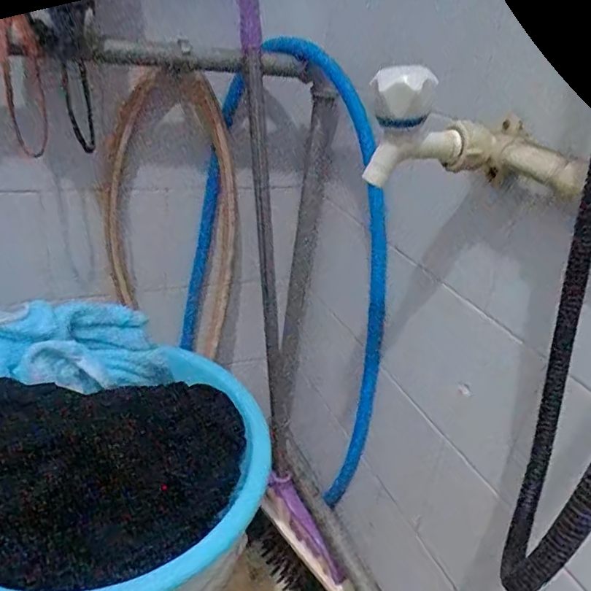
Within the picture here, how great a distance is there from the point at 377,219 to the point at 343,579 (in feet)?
1.740

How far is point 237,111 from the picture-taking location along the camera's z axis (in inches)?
24.71

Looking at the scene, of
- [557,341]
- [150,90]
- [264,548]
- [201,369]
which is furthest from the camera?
[264,548]

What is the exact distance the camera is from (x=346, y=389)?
768 millimetres

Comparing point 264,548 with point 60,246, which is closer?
point 60,246

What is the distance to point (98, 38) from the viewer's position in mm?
426

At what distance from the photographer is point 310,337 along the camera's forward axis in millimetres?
748

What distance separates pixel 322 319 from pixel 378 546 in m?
0.308

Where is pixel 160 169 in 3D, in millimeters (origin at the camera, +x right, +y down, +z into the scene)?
(-169, -158, 656)

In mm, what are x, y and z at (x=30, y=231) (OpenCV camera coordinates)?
(-325, -78, 639)

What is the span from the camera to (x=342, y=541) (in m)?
0.757

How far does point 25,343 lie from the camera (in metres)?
0.499

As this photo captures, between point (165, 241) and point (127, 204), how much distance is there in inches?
4.64

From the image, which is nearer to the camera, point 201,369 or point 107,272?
point 201,369

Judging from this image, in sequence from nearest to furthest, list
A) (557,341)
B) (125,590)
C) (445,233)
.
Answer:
1. (557,341)
2. (125,590)
3. (445,233)

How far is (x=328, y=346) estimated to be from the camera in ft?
2.476

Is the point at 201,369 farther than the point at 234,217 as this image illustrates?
No

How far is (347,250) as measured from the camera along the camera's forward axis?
27.46 inches

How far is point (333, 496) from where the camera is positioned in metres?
0.774

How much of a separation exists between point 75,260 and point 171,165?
19.2 centimetres

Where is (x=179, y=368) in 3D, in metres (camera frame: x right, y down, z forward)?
(-0.136, 0.086, 0.615)

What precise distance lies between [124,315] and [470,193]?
37.8 centimetres

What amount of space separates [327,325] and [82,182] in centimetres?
36.8
